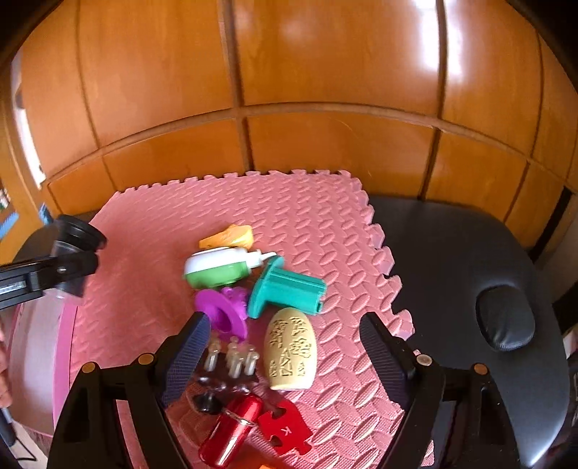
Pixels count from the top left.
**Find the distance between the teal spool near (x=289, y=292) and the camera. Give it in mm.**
About 192 millimetres from the camera.

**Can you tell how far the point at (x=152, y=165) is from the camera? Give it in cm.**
It's 41.1 centimetres away.

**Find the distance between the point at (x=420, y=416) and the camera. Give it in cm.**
About 4.2 centimetres.

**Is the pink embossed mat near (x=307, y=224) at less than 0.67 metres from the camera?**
Yep.

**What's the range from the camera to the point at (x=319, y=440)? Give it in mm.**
Roughly 125 millimetres.

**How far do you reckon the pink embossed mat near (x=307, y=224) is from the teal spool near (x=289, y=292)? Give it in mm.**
approx 136 millimetres

